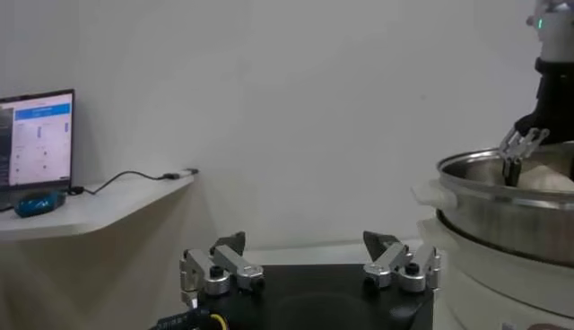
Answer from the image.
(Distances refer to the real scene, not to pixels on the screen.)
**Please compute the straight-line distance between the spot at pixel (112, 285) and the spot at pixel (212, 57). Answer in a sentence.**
I'd say 68.6 cm.

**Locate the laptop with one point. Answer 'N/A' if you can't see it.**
(36, 143)

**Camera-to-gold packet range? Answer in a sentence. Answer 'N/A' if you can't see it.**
N/A

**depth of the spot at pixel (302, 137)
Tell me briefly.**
Depth: 69.1 cm.

